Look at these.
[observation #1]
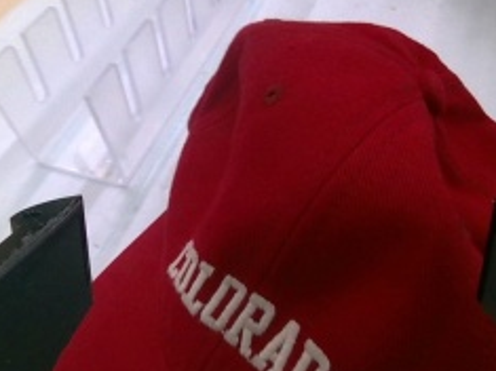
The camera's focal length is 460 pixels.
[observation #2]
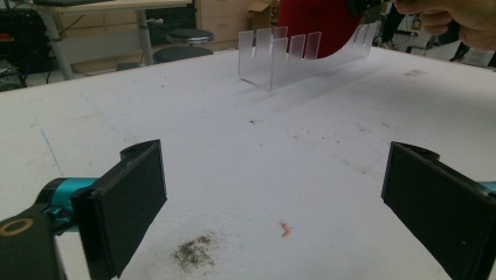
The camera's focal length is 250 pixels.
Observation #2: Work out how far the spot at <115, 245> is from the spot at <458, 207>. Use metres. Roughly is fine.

Best guess: 0.09 m.

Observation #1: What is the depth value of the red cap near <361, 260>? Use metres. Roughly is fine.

Roughly 0.12 m from the viewpoint.

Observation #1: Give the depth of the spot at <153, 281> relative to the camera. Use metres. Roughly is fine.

About 0.21 m from the camera.

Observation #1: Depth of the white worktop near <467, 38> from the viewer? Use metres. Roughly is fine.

0.32 m from the camera.

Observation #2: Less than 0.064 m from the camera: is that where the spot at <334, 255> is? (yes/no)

No

